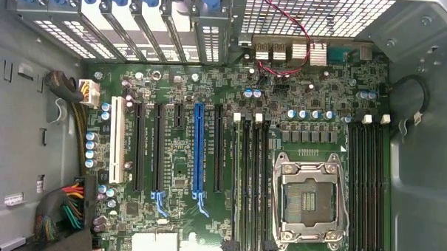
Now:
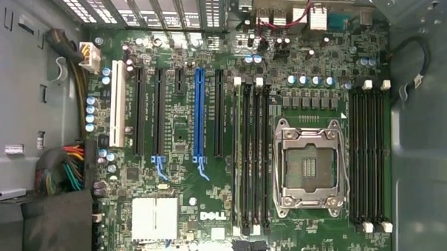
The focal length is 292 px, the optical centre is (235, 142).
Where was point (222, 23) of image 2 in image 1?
[221, 59]
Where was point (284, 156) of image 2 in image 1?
[284, 190]
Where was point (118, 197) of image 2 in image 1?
[118, 232]
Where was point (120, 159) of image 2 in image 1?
[120, 194]
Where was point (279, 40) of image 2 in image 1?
[279, 75]
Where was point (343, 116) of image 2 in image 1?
[342, 149]
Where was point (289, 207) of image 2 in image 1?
[289, 242]
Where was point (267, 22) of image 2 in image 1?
[266, 58]
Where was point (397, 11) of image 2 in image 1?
[397, 51]
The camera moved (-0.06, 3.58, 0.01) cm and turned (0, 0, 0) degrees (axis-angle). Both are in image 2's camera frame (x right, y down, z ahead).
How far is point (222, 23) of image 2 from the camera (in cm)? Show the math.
Match in image 1: (221, 59)
Lens distortion: small
Corrected for the turn = (221, 59) rotated by (0, 0, 0) degrees = (221, 59)
Parallax in y = 59 - 23 = 36 px
Pixels from centre = 59 - 142 = -83 px
Depth = (focal length * move down - pixels from centre * move ahead) / parallax = (292 * 3.58 - (-83) * 0.01) / 36 = (1045.36 - (-0.83)) / 36 = 1046.19 / 36 = 29.1 cm
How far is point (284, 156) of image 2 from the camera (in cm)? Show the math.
Match in image 1: (284, 190)
Lens distortion: small
Corrected for the turn = (284, 190) rotated by (0, 0, 0) degrees = (284, 190)
Parallax in y = 190 - 156 = 34 px
Pixels from centre = 190 - 142 = 48 px
Depth = (focal length * move down - pixels from centre * move ahead) / parallax = (292 * 3.58 - 48 * 0.01) / 34 = (1045.36 - 0.48) / 34 = 1044.88 / 34 = 30.7 cm
